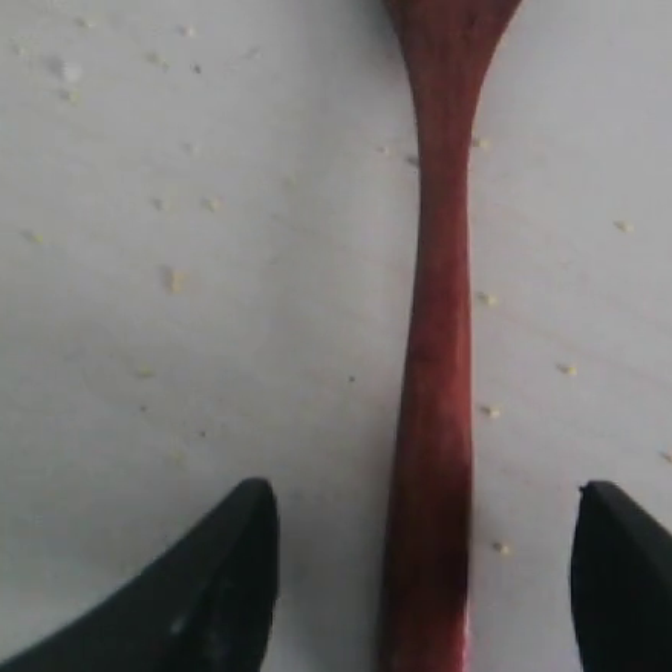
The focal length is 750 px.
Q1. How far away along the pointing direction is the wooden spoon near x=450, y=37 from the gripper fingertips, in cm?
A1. 5.2cm

